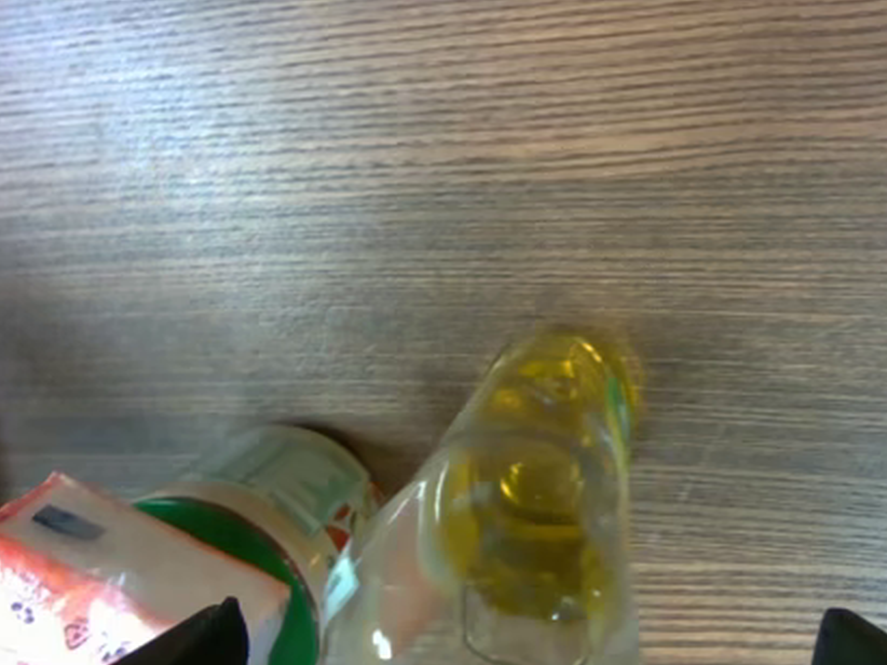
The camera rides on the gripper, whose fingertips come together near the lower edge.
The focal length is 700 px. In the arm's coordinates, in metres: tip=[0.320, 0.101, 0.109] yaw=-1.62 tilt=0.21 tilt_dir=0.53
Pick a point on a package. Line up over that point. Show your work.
Package: pixel (83, 577)
Going straight down, the gripper lands at: (577, 400)
Error right in the picture ≈ -0.078 m
Error up in the picture ≈ -0.004 m
Picture right, in the arm's axes = (cos(yaw), sin(yaw)) = (cos(-1.62), sin(-1.62)) = (-0.049, -0.999)
Picture up, in the arm's axes = (-sin(yaw), cos(yaw)) = (0.999, -0.049)
Move = error right × picture right + error up × picture up = -0.078 × (-0.049, -0.999) + (-0.004) × (0.999, -0.049) = (0.000, 0.078) m
New position = tip + move = (0.320, 0.101) + (0.000, 0.078) = (0.320, 0.179) m
Length of the move = √(0.000² + 0.078²) = 0.078 m
Lined up before moving (within 0.02 m)? 0.078 ≥ 0.02, so no
